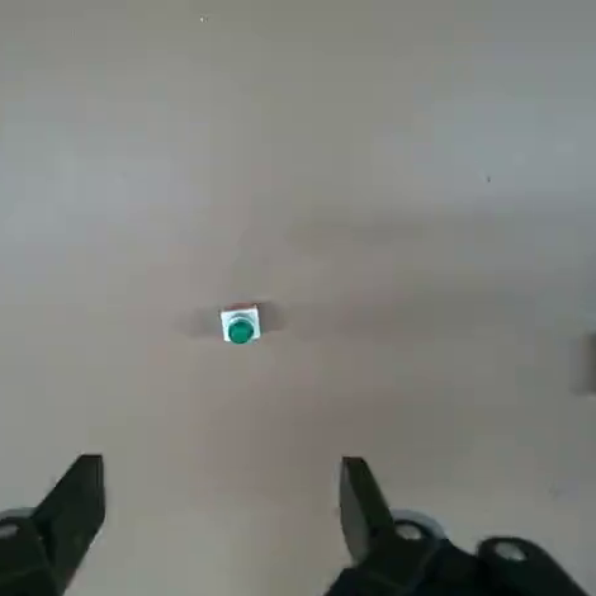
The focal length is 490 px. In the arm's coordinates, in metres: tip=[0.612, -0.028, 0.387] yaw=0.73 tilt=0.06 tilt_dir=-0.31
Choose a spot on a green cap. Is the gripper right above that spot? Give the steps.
Green cap: at (239, 329)
Spot straight below the gripper: (238, 294)
Offset right in the picture: about 0.001 m
Offset up in the picture: about -0.024 m
Picture right, in the arm's axes = (cos(yaw), sin(yaw)) = (cos(0.73), sin(0.73)) = (0.745, 0.667)
Picture up, in the arm's axes = (-sin(yaw), cos(yaw)) = (-0.667, 0.745)
Move = offset right * picture right + offset up * picture up = 0.001 * (0.745, 0.667) + (-0.024) * (-0.667, 0.745) = (0.017, -0.017) m
New position = tip + move = (0.612, -0.028) + (0.017, -0.017) = (0.629, -0.045) m
Distance to move = sqrt(0.017^2 + (-0.017)^2) = 0.024 m
Lined up (within 0.02 m)? 0.024 >= 0.02, so no
